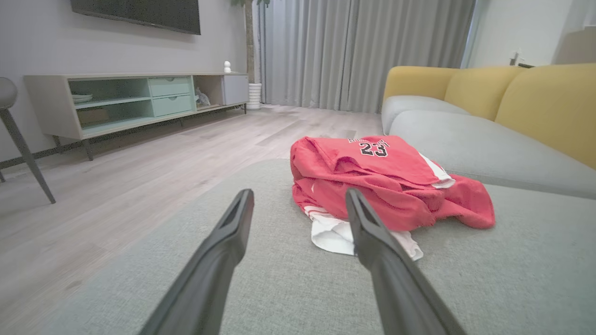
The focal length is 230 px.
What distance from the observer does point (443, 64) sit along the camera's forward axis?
3.096 meters

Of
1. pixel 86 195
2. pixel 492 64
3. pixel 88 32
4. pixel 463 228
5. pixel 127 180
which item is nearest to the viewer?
pixel 463 228

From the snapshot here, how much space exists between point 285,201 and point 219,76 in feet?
8.125

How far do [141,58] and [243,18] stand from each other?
5.663 ft

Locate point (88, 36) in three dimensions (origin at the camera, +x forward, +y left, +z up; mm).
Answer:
(1542, 1438, 907)

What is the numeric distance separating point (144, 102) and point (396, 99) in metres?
2.163

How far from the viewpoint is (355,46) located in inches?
131.21

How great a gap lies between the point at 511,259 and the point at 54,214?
4.554ft

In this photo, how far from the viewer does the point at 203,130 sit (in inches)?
84.93

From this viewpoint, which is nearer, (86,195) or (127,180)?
(86,195)

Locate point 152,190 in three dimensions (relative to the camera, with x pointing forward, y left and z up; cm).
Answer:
(111.5, 71.5, -11.1)

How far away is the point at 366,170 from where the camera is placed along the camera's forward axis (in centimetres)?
27.2

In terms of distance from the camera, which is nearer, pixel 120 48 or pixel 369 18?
pixel 120 48

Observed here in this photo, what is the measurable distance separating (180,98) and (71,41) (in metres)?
0.744

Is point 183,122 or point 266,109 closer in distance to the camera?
point 183,122

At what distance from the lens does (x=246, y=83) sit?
2.874 metres

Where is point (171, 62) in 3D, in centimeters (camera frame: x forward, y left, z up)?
(222.6, 121.5, 100.6)

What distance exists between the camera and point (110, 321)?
178mm

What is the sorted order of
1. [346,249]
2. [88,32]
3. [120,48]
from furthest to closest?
[120,48]
[88,32]
[346,249]

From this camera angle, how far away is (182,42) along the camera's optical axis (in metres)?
2.302

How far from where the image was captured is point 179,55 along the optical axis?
2.294 meters

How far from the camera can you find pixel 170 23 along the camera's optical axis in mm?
2054

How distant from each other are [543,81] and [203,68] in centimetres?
283.7
